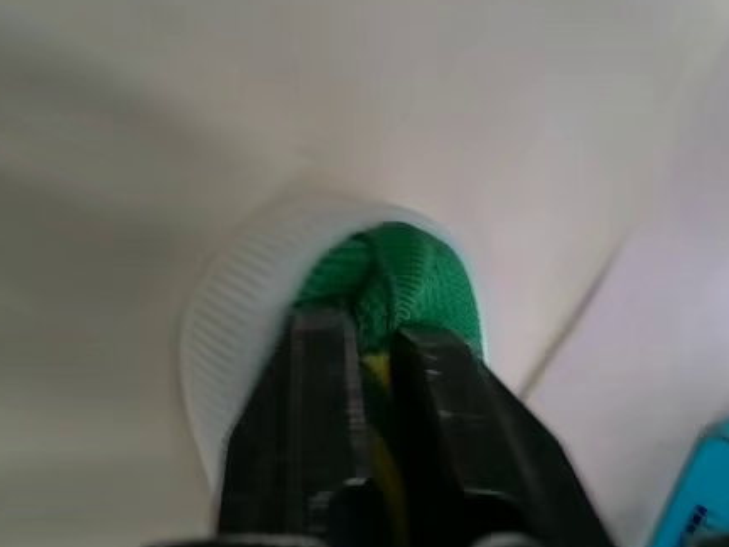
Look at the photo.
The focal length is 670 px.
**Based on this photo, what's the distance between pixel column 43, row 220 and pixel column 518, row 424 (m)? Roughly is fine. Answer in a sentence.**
The direct distance between pixel column 43, row 220 and pixel column 518, row 424 works out to 0.07 meters.

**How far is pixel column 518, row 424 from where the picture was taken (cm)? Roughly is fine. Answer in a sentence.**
In camera coordinates, pixel column 518, row 424 has a depth of 7 centimeters.

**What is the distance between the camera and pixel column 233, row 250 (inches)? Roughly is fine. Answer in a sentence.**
Pixel column 233, row 250 appears at a camera distance of 4 inches.

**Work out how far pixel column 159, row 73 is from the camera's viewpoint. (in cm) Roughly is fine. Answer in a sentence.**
The range from the camera to pixel column 159, row 73 is 9 centimeters.

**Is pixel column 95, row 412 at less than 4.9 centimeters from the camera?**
no

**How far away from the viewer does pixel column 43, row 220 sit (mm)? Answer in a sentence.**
The camera sees pixel column 43, row 220 at a depth of 91 millimeters.

